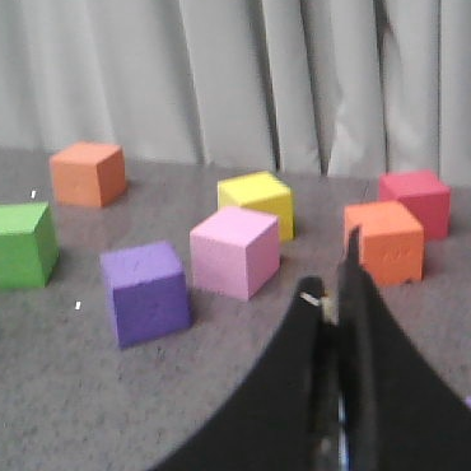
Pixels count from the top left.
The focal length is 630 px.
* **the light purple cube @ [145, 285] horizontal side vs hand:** Left.
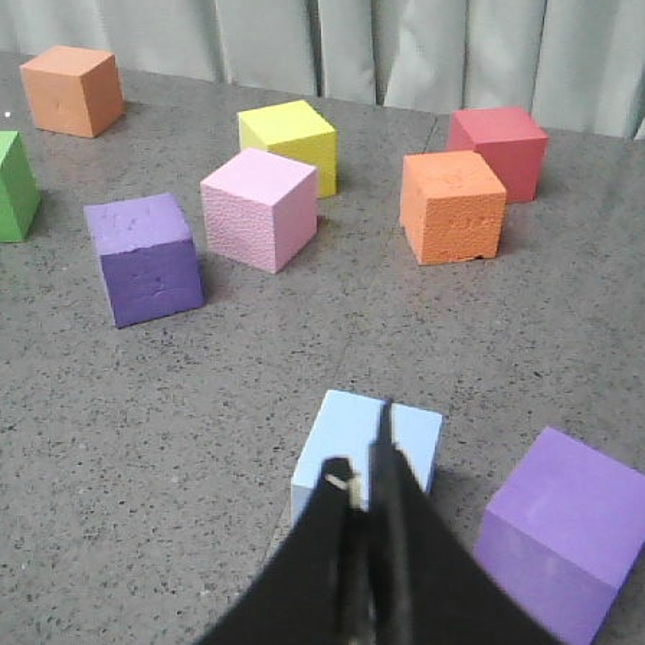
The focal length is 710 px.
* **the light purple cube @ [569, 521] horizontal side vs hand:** Right.
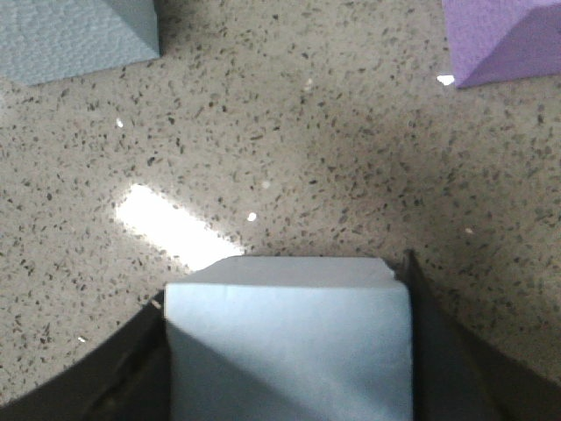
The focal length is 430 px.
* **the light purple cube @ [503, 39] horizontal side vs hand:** Right.
